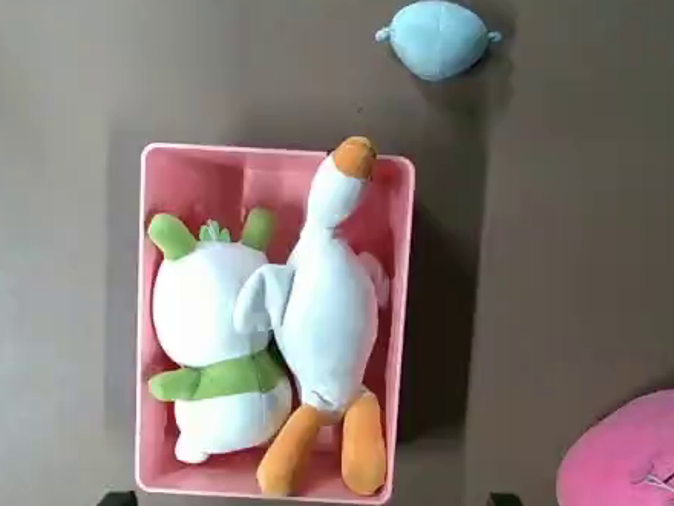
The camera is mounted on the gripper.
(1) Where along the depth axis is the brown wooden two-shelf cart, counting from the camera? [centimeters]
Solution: Not in the image
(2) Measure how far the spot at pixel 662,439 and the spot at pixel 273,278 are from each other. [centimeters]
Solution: 38.8 cm
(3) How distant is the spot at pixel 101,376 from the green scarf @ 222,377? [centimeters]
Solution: 18.7 cm
